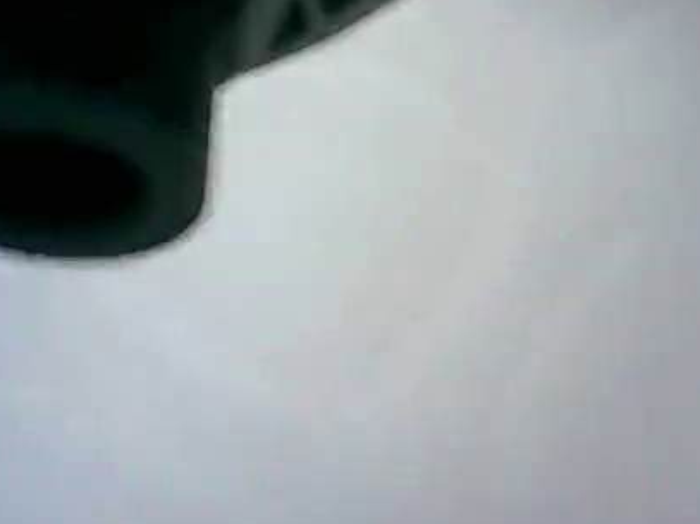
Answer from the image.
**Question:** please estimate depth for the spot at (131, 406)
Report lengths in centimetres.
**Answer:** roughly 27.1 centimetres

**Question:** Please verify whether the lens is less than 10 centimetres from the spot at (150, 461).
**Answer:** no

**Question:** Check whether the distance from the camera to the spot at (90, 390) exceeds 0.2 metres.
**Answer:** yes

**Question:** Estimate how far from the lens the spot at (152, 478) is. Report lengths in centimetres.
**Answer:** roughly 26.8 centimetres

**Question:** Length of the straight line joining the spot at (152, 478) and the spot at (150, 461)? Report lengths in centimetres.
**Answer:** roughly 0.6 centimetres

